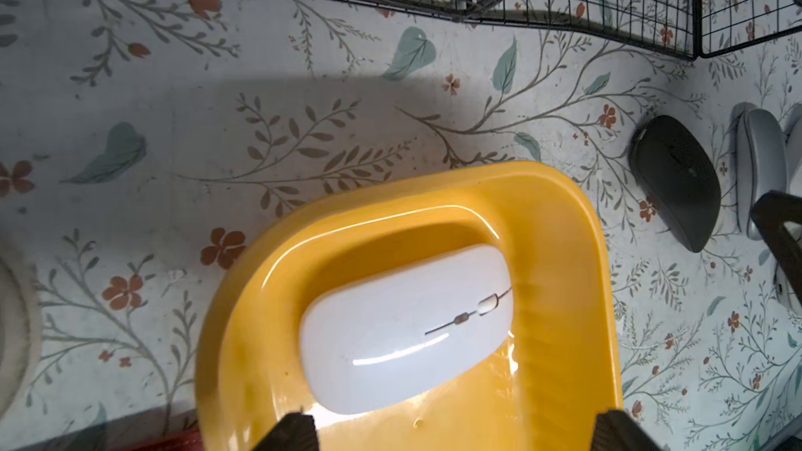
Sweeping a ruler's edge bottom-to-top across the picture, which object does it meet first, the matte black mouse near 671,164 or the white mouse near 400,331?

the white mouse

If you packed items into a bag while scanning the picture left to right, would the white mouse near 400,331 go in after the matte black mouse near 671,164?

no

To line the matte black mouse near 671,164 up horizontally with the white mouse near 400,331 in the image, which way should it not slide, left or right?

right

Suppose you list the objects from nearest to farthest relative to the camera. Is the white mouse near 400,331 listed earlier than the matte black mouse near 671,164?

yes

Suppose the picture is drawn on a screen starting at its top row. Which shows up first, the white mouse near 400,331 or the matte black mouse near 671,164?

the matte black mouse

